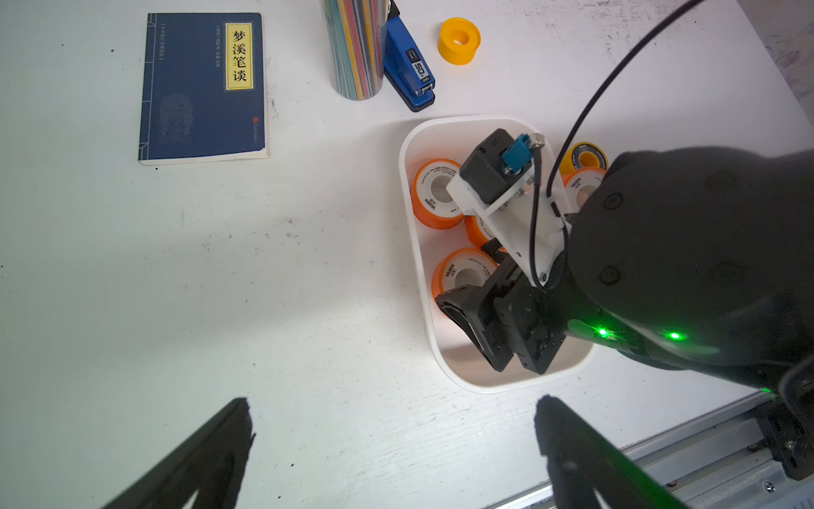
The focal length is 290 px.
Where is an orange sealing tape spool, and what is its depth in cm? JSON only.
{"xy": [436, 211], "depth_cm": 30.6}
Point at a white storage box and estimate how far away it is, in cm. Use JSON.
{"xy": [445, 138], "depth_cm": 30.6}
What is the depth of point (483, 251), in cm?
30.5
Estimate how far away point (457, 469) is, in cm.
27.5
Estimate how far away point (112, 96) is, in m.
0.317
